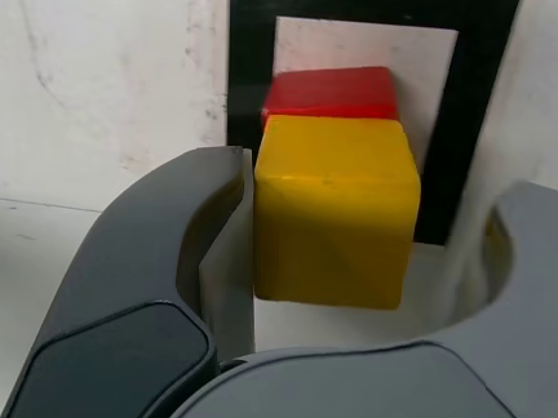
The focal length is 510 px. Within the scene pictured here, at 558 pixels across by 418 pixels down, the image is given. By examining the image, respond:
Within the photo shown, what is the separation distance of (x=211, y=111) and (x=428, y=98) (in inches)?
3.18

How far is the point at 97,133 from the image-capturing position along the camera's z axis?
20.6cm

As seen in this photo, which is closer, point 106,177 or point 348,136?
point 348,136

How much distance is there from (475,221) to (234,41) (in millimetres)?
120

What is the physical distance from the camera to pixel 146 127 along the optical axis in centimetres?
20.2

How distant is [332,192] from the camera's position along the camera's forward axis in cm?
11.4

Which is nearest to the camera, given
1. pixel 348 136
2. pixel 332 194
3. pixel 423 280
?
pixel 332 194

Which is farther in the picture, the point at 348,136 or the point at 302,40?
the point at 302,40

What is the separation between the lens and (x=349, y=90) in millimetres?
163

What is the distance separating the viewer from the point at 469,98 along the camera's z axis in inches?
7.34

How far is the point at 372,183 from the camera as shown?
114 millimetres

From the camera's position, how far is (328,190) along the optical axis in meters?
0.114

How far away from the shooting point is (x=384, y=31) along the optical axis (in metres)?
0.176

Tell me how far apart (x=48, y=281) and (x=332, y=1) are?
7.56 inches

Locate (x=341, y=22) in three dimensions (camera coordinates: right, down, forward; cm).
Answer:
(2.1, -6.4, 17.6)

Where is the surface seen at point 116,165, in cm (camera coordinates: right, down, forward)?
(-7.0, -1.9, 21.3)

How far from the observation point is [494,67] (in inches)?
7.09

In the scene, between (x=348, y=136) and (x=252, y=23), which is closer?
(x=348, y=136)

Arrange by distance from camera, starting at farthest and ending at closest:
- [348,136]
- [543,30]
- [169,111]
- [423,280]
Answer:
[423,280]
[169,111]
[543,30]
[348,136]

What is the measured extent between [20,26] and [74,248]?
10.5 cm

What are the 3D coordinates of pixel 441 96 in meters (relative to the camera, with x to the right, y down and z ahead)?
(0.058, -0.040, 0.187)

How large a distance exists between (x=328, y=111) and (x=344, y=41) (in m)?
0.041
